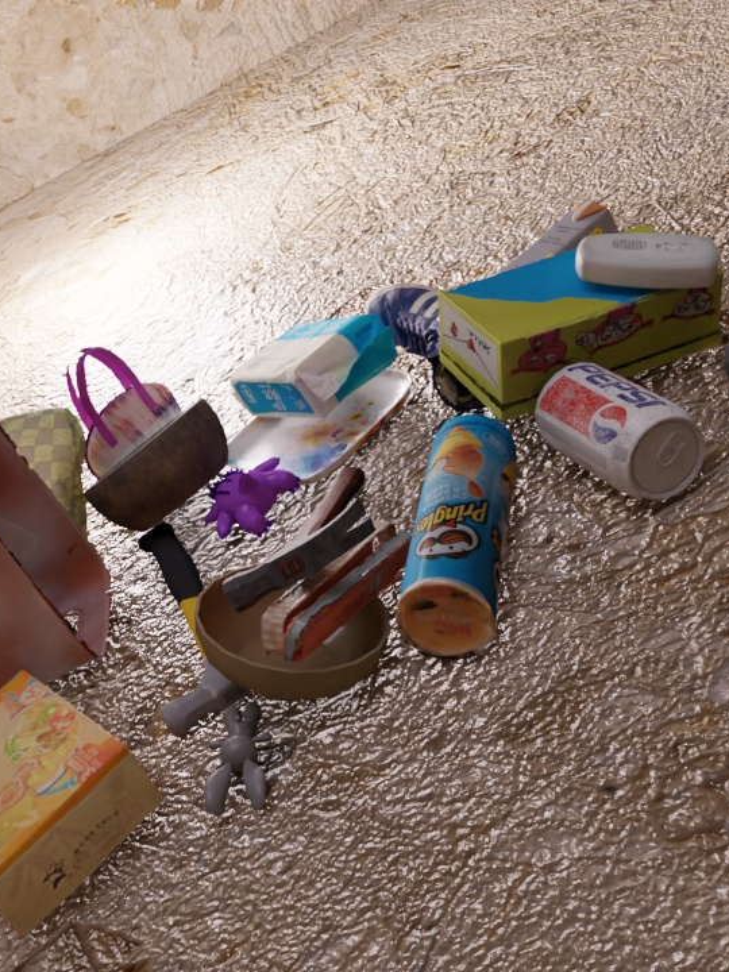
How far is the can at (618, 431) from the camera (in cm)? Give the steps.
Opposite edges: (540, 392), (699, 473)
Real size across the line of sight: about 14.2 cm
Size in pixels = sqrt((699 - 540)^2 + (473 - 392)^2) = 178 px
Focal length: about 1240 px
Distance from the camera = focal length * real size / size in pixels = 1240 * 14.2 / 178 = 98.9 cm
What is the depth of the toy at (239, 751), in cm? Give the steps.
Opposite edges: (250, 701), (260, 810)
Real size across the line of sight: about 8.3 cm
Size in pixels = sqrt((260 - 250)^2 + (810 - 701)^2) = 109 px
Distance from the camera = focal length * real size / size in pixels = 1240 * 8.3 / 109 = 94.4 cm
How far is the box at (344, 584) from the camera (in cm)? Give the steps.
Opposite edges: (265, 650), (409, 533)
Real size across the line of sight: about 14.3 cm
Size in pixels = sqrt((409 - 265)^2 + (650 - 533)^2) = 186 px
Distance from the camera = focal length * real size / size in pixels = 1240 * 14.3 / 186 = 95.3 cm
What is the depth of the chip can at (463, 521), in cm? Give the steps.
Opposite edges: (473, 414), (442, 656)
Real size across the line of sight: about 19.4 cm
Size in pixels = sqrt((473 - 442)^2 + (656 - 414)^2) = 244 px
Distance from the camera = focal length * real size / size in pixels = 1240 * 19.4 / 244 = 98.6 cm
